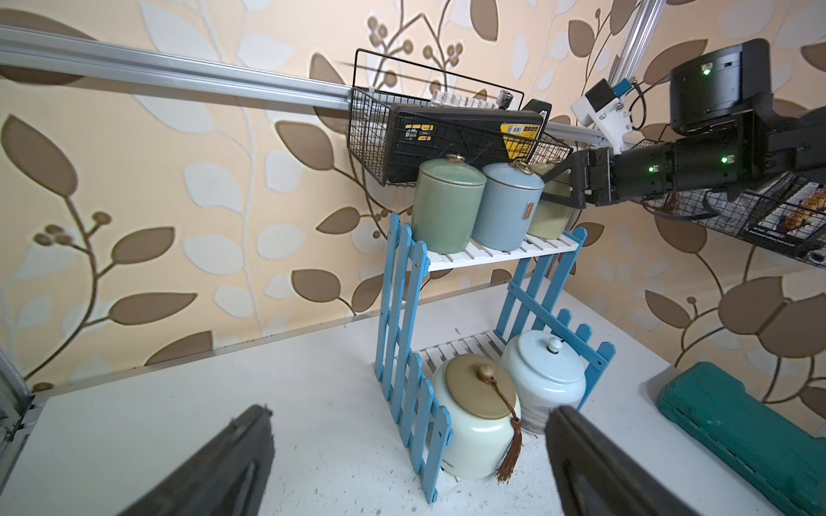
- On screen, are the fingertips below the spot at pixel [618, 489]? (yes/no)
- no
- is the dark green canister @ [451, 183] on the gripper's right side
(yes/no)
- yes
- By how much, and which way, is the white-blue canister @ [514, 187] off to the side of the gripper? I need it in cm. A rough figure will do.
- right: 12 cm
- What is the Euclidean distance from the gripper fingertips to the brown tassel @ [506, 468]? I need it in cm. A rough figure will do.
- roughly 37 cm
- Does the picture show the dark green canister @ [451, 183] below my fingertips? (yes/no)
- no
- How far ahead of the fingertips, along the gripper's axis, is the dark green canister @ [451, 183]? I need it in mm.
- roughly 244 mm
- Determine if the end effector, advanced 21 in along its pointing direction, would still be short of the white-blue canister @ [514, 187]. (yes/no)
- no
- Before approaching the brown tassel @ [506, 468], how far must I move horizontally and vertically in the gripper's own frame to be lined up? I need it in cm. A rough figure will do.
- right: 12 cm and down: 32 cm
